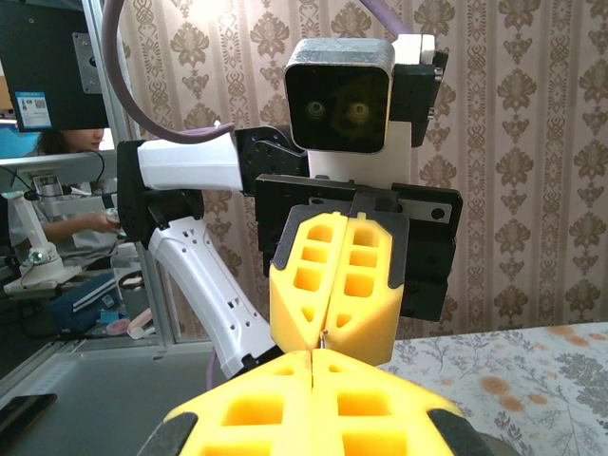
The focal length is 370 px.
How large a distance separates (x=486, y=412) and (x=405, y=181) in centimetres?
45.2

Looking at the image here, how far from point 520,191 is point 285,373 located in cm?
74.1

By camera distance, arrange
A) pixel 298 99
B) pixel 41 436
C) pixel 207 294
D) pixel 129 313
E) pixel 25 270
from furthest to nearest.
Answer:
pixel 25 270, pixel 129 313, pixel 41 436, pixel 207 294, pixel 298 99

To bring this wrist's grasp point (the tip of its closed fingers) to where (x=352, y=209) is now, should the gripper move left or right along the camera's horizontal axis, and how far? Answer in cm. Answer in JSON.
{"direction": "right", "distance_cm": 1.9}

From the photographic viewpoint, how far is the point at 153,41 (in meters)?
0.65

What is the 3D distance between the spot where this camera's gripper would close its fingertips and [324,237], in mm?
73

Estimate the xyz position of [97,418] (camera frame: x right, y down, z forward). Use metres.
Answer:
(-0.323, 0.294, 0.565)

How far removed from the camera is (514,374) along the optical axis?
0.56m

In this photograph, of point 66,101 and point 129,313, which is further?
point 129,313

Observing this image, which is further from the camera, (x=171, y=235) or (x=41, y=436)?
(x=41, y=436)

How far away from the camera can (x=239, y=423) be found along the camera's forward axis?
7.2 cm

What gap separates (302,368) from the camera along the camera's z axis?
0.262 ft

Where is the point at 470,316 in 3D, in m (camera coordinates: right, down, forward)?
(0.336, 0.182, 0.755)

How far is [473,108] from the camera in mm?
659

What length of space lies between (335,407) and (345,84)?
4.71 inches

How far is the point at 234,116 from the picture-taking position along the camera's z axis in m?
0.68

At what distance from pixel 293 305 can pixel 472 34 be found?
0.68 meters

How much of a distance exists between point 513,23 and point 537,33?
0.149 feet

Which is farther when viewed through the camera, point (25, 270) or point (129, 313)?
point (25, 270)

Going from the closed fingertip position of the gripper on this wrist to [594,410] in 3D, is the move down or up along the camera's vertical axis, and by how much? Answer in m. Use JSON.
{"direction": "down", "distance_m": 0.203}

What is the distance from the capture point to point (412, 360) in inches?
24.52

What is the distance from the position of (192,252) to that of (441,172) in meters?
0.48

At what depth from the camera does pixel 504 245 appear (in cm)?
71.9

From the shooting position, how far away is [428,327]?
763 mm

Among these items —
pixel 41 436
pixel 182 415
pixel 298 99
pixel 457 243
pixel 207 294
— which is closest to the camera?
pixel 182 415

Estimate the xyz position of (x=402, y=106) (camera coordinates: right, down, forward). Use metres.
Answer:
(0.041, -0.051, 0.157)

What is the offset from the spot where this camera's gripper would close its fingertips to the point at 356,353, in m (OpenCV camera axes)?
(0.016, 0.007, 0.033)
